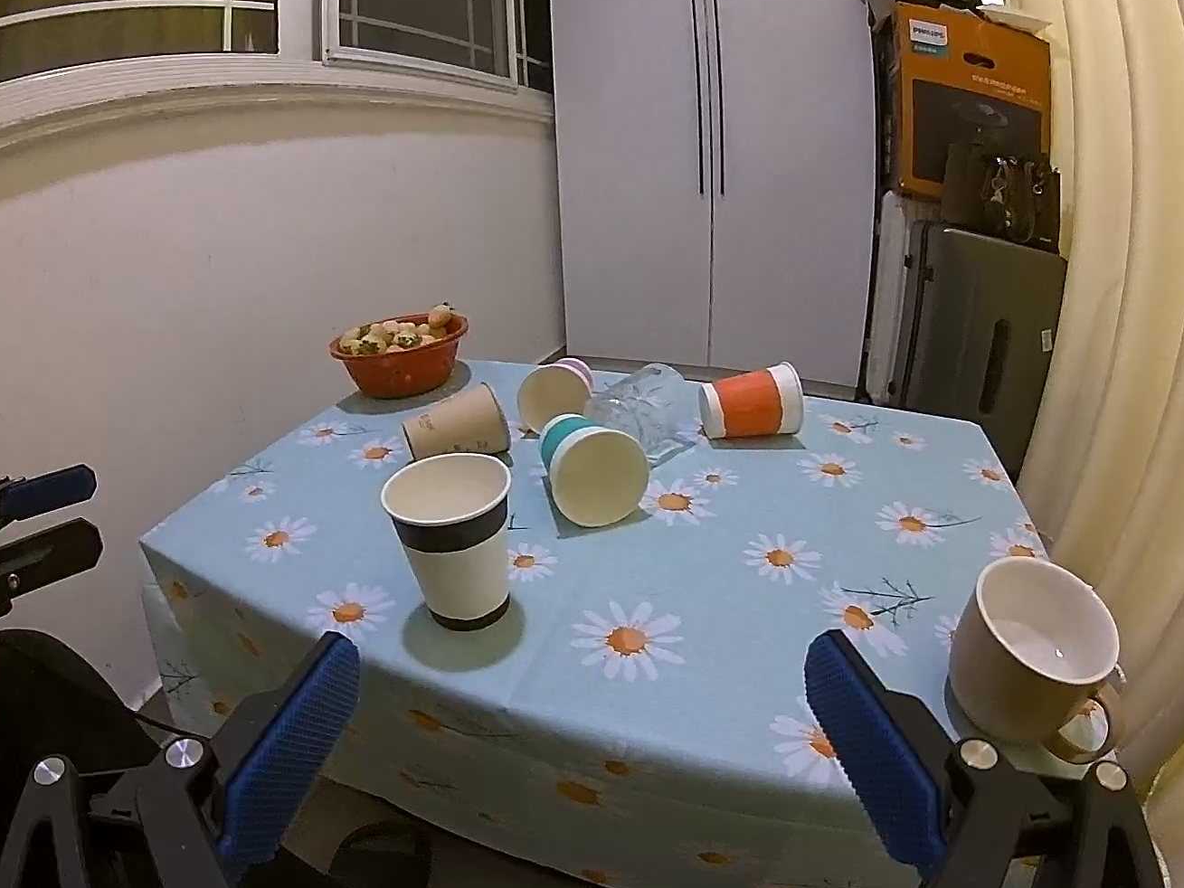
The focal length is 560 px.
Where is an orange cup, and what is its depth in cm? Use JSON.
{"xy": [758, 401], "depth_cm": 50.2}
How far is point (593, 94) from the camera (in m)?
1.439
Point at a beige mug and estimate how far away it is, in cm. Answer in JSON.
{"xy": [1035, 642], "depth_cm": 24.8}
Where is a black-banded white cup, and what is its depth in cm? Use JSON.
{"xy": [441, 524], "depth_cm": 28.1}
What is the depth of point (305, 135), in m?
0.762
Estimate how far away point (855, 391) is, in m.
1.633
